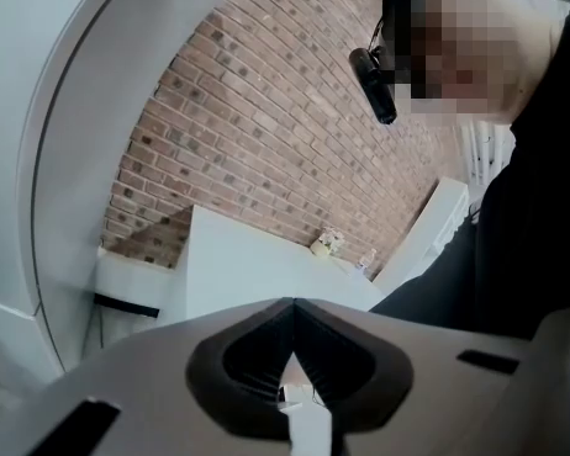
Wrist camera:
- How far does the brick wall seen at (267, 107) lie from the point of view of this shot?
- It's about 0.651 meters away.
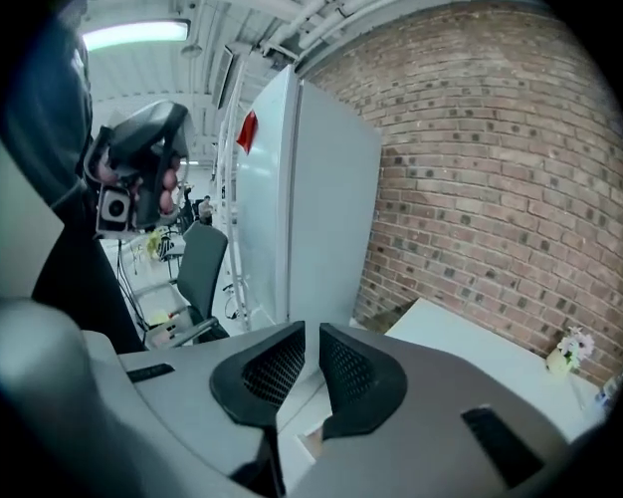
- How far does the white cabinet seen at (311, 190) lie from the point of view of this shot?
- It's about 0.431 meters away.
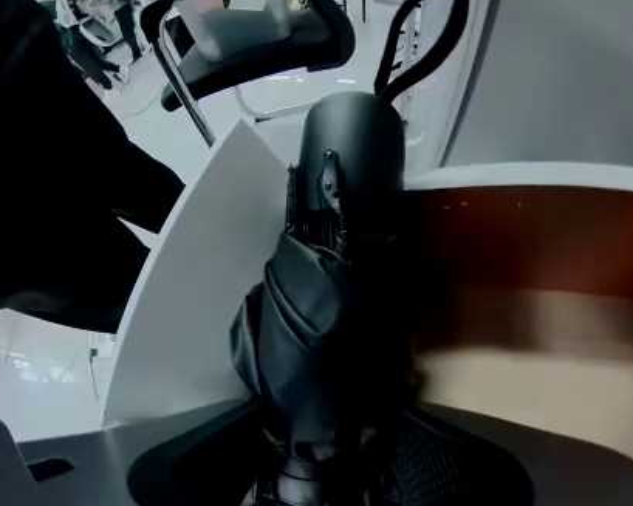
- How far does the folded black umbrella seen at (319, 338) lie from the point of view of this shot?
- It's about 0.070 meters away.
